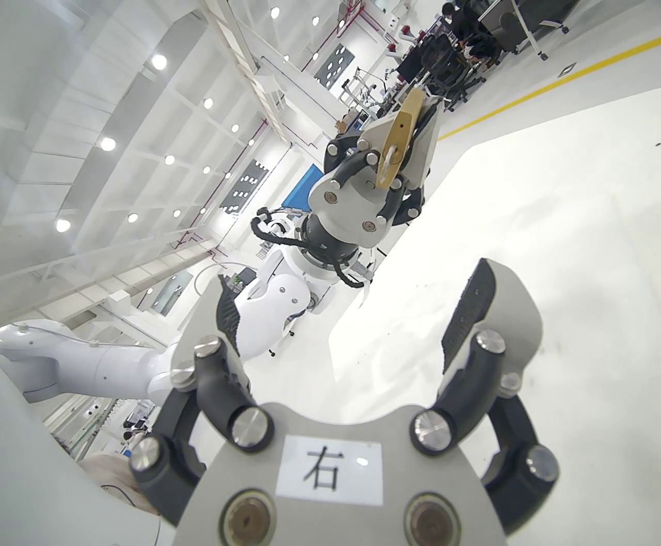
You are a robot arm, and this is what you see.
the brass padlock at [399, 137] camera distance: 0.20 m
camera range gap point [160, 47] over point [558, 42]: 0.69 m
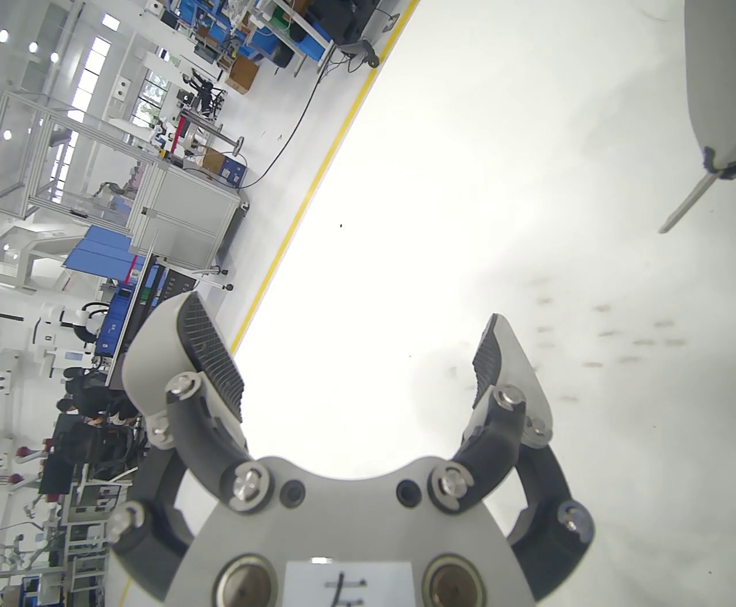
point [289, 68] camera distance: 3.37 m
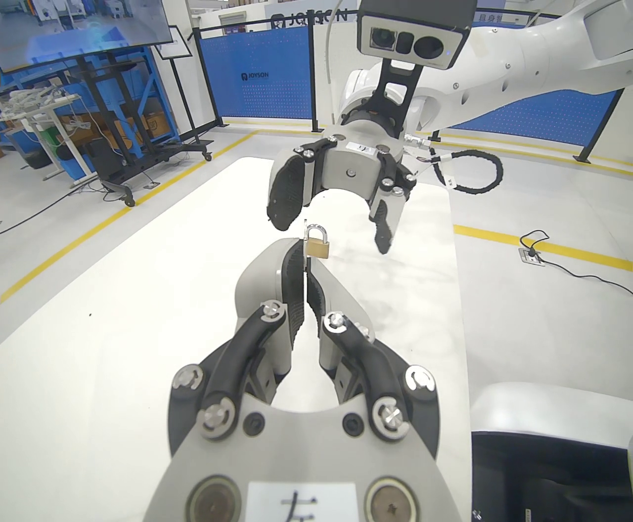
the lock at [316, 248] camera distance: 0.40 m
